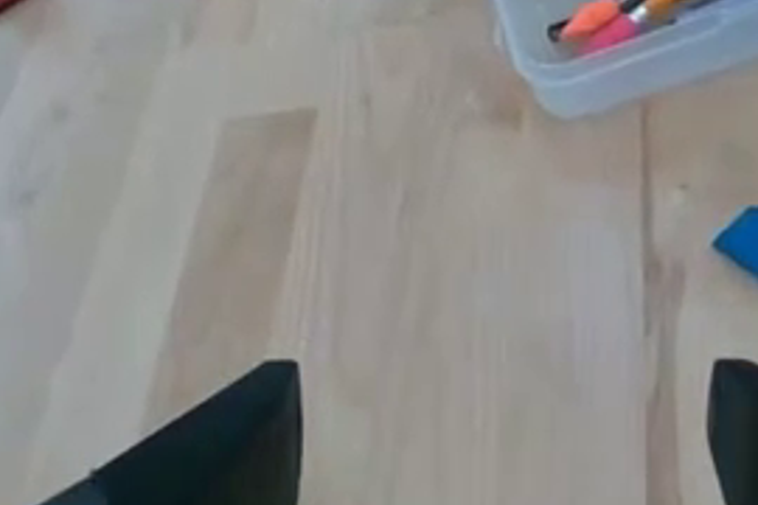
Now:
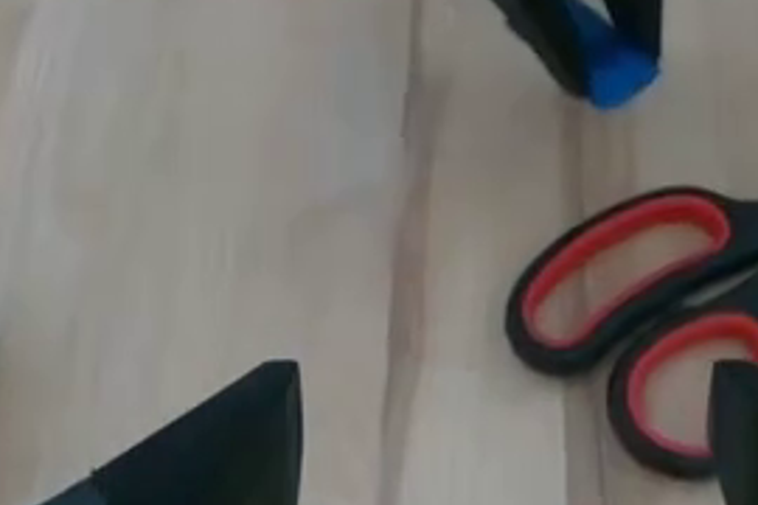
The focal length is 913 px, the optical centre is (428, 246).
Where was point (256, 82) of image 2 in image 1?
[503, 270]
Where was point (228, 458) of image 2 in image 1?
on the gripper
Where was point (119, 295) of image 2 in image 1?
[397, 479]
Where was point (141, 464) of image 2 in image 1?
on the gripper
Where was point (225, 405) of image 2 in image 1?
on the gripper
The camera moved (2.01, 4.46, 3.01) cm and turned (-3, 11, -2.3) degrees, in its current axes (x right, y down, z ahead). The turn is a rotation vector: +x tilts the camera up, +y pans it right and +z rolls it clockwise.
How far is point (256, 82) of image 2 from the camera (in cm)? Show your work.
Match in image 1: (503, 270)
Lens distortion: small
Without the rotation = (503, 270) rotated by (3, -11, 2.3) degrees = (327, 222)
Disparity in y = 222 - 82 = 140 px
Pixels from centre = 222 - 246 = -24 px
Depth = (focal length × move down - pixels from centre × move ahead) / disparity = (913 × 4.46 - (-24) × 3.01) / 140 = (4071.98 - (-72.24)) / 140 = 4144.22 / 140 = 29.6 cm
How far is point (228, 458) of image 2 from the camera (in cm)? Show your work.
Match in image 1: it moves with the camera, so can't triangulate
Depth ≈ 7.9 cm
